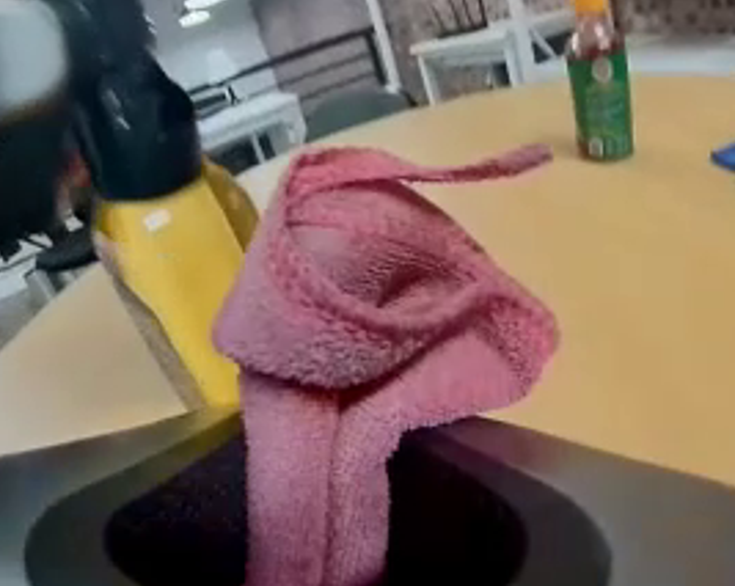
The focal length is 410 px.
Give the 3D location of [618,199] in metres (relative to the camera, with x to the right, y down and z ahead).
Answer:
(0.201, -0.067, 0.302)

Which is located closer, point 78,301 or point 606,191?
point 606,191

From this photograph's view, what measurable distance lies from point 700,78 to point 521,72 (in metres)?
1.276

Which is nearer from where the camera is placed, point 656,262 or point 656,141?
point 656,262

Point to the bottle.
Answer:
[155,235]

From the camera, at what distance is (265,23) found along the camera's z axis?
423.7 centimetres

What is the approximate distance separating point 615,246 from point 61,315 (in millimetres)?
546

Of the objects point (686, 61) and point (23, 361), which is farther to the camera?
point (686, 61)

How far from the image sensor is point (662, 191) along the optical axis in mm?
289

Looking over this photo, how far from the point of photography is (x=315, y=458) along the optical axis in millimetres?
81

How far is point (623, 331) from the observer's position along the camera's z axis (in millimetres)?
207

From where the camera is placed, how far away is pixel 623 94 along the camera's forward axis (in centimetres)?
31.0

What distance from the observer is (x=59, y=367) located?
0.323 m

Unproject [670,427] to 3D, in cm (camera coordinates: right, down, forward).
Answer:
(12.7, 6.1, 15.9)

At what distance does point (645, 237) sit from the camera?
0.839 ft

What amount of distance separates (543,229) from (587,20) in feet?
0.627

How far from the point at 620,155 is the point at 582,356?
0.242 metres

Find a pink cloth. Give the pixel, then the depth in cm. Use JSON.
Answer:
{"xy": [361, 331], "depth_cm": 7.7}

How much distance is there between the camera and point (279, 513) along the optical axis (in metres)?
0.083
